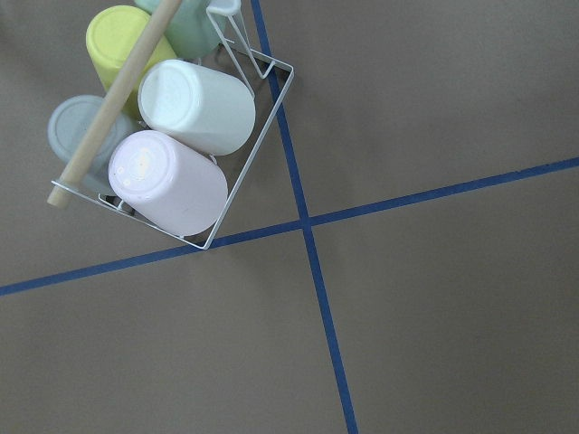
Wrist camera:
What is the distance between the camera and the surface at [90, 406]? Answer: 43.6 centimetres or so.
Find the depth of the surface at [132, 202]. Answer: Estimated at 30.1 centimetres.
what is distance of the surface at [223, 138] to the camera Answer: I'd say 35.4 centimetres.
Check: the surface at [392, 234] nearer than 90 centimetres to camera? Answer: Yes.
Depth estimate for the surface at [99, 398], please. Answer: Estimated at 43.6 centimetres.
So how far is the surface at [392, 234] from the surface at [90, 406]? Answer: roughly 36.2 centimetres
